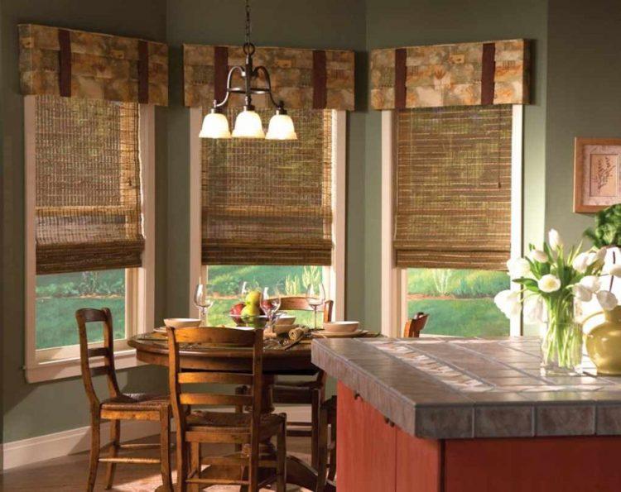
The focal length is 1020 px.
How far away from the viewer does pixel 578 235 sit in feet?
19.2

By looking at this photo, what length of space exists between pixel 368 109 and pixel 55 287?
7.39 ft

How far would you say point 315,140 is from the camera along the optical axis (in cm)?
655

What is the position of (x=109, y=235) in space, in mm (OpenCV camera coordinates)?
(-1208, -65, 6117)

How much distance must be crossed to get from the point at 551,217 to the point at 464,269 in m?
0.66

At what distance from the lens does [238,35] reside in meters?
6.48

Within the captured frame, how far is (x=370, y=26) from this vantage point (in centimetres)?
652

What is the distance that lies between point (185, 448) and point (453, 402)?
244 centimetres

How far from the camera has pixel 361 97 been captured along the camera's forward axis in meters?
6.55

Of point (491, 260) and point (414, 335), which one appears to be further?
point (491, 260)

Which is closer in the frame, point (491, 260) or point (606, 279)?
point (606, 279)

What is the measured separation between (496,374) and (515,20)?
3963mm

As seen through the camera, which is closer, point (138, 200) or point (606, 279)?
point (606, 279)

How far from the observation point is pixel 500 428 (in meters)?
2.13

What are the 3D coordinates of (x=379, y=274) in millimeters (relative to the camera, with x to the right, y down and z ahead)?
(443, 180, 6508)

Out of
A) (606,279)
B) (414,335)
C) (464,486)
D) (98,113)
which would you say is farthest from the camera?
(98,113)

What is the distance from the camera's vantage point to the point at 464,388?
230 centimetres

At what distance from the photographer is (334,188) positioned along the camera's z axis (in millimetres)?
6570

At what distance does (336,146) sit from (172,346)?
2615 millimetres

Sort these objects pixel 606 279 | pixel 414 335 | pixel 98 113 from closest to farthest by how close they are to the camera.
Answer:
pixel 606 279, pixel 414 335, pixel 98 113

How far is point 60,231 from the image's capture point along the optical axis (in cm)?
583

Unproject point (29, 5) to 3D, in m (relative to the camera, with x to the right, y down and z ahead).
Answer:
(-1.56, -1.34, 5.64)

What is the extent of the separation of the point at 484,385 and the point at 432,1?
437cm
